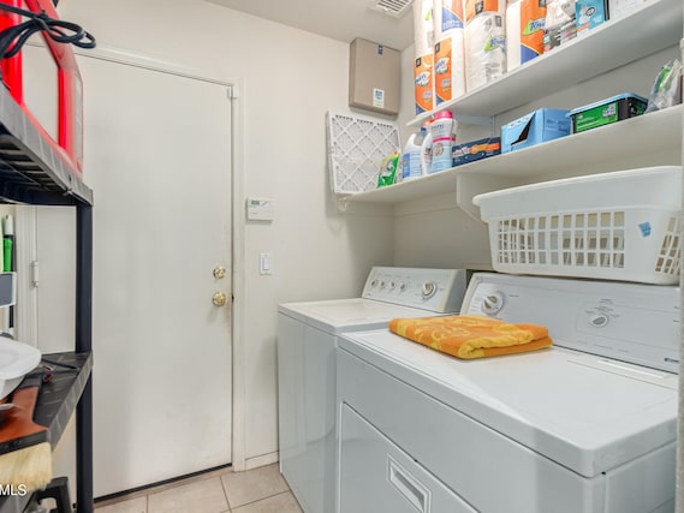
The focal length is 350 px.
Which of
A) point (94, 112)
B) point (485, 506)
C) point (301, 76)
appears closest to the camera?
point (485, 506)

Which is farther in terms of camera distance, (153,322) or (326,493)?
(153,322)

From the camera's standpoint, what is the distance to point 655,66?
1.15m

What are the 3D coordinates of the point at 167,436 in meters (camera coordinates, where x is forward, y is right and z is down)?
(1.76, -0.91, 0.94)

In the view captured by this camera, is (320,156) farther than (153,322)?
Yes

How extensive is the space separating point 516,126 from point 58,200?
1643mm

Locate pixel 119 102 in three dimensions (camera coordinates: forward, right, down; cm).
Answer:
(165, -109, -75)

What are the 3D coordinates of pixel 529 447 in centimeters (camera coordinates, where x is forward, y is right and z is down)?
(58, 31, 31)

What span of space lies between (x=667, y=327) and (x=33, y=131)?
1345 millimetres

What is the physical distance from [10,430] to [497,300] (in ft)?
4.31

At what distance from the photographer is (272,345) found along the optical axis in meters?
2.00

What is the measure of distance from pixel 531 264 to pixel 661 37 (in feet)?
2.45

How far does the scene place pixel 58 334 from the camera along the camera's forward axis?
153 cm

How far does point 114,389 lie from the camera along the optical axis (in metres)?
1.65

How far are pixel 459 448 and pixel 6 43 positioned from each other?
1.02 metres

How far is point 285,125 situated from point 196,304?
115 centimetres

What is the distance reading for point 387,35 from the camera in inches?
84.0

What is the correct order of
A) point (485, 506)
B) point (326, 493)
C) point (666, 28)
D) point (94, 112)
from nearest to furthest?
point (485, 506), point (666, 28), point (326, 493), point (94, 112)

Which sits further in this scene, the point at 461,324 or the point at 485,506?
the point at 461,324

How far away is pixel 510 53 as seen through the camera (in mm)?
1317

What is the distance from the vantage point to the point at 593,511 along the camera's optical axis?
1.68 ft

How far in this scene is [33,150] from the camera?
550mm

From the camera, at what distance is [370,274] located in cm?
218
